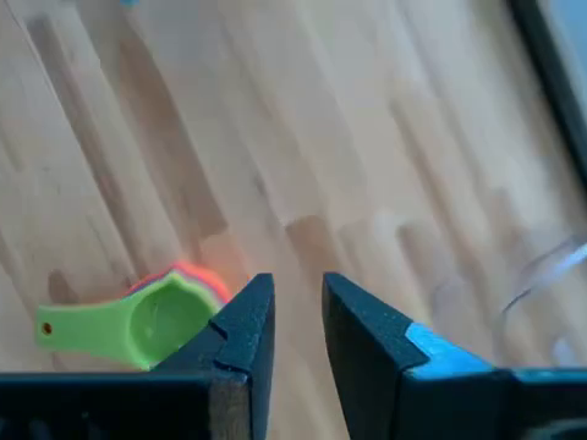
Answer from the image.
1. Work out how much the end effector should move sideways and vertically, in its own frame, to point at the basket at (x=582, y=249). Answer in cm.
right by 29.4 cm; down by 10.3 cm
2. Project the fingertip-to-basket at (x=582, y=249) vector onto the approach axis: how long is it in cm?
24.6 cm
